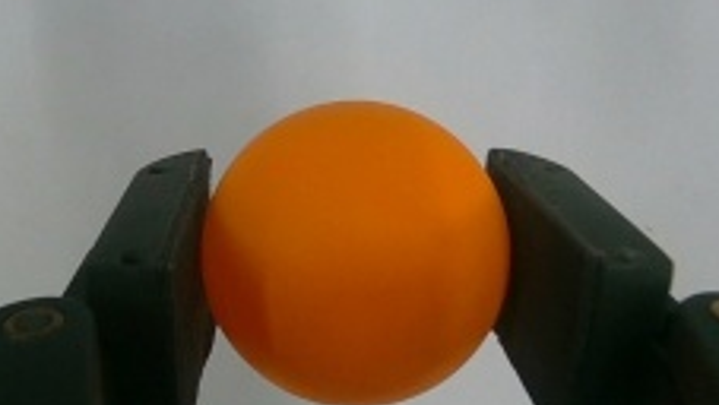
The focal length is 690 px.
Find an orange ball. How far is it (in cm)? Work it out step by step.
Location: (353, 229)
Edge pixels: (204, 254), (508, 254)
Apparent size = 508 − 204 = 304 px
True size ≈ 3.9 cm
Depth = focal length × true size / apparent size = 690 × 3.9 / 304 = 8.9 cm
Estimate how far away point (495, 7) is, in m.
0.23
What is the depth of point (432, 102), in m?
0.23
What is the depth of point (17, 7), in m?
0.24
